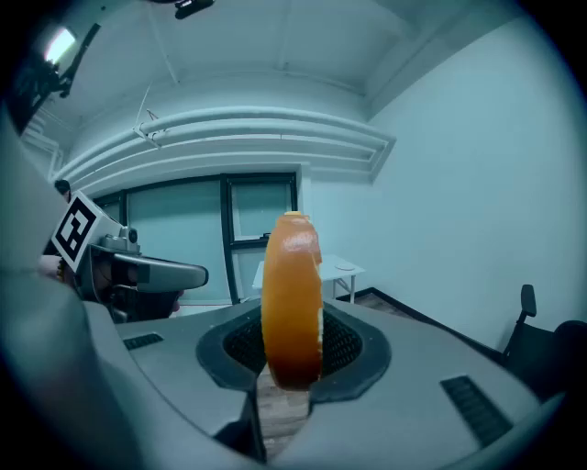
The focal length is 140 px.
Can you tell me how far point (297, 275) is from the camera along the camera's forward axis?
64 millimetres

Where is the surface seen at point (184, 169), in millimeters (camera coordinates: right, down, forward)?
(-1240, -708, 1243)

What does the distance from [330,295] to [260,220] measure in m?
1.318

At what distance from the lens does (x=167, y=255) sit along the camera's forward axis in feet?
4.968

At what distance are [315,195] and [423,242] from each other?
1259 millimetres

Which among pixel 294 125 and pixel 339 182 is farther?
pixel 339 182

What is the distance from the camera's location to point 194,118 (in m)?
0.776

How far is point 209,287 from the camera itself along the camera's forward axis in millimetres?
1653

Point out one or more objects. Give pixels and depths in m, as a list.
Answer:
- bread [292, 298]: 0.062 m

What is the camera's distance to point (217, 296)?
1681 mm

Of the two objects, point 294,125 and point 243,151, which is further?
point 243,151

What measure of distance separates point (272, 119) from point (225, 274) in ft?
6.118

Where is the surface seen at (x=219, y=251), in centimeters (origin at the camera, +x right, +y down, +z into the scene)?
(-96.9, 25.7, 165.3)

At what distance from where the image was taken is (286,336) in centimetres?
6.2

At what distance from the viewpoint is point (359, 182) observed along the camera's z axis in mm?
1672

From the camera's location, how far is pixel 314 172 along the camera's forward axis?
154.9 centimetres

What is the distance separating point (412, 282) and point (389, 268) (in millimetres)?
352
